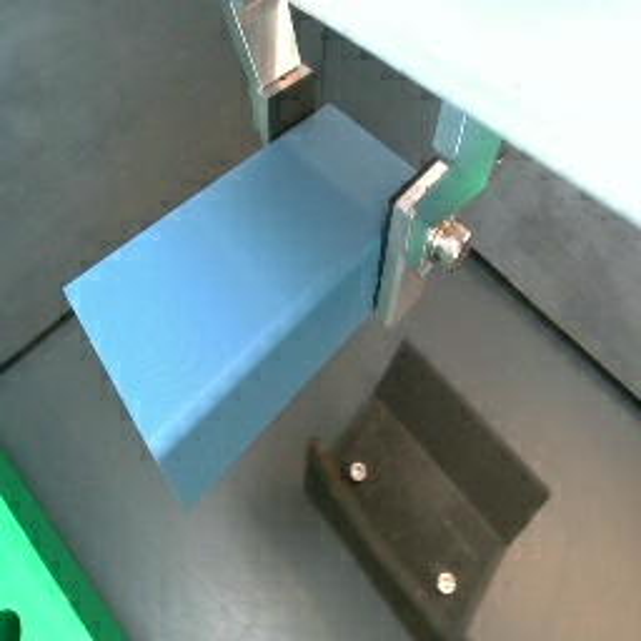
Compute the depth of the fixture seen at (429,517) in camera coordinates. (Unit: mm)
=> 267 mm, roughly.
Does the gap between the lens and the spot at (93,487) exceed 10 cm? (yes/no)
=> yes
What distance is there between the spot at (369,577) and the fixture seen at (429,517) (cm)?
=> Close to 5.1 cm.
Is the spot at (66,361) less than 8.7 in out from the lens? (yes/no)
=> no
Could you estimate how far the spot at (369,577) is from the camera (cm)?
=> Somewhere near 25.7 cm.
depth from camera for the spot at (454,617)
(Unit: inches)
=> It's about 9.6 in away.
